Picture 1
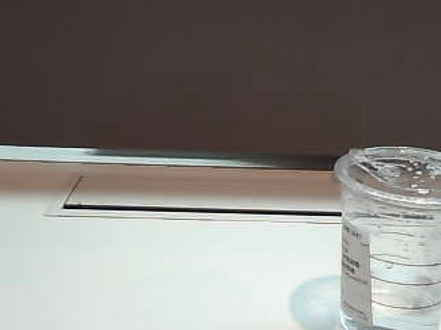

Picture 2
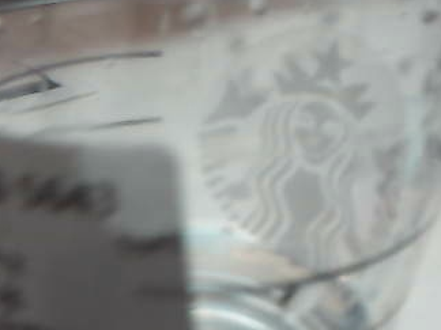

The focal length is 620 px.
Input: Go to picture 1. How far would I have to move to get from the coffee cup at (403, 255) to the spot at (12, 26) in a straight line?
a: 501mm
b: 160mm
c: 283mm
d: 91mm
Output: a
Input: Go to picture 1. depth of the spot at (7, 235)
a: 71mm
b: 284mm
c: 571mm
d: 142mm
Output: c
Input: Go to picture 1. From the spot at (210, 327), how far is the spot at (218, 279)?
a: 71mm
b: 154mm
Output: a
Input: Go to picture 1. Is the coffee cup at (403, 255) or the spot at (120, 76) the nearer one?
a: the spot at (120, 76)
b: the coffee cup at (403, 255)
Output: b
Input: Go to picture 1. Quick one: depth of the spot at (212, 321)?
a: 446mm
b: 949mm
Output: a
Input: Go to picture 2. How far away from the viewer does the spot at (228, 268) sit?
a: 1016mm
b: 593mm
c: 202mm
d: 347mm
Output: c
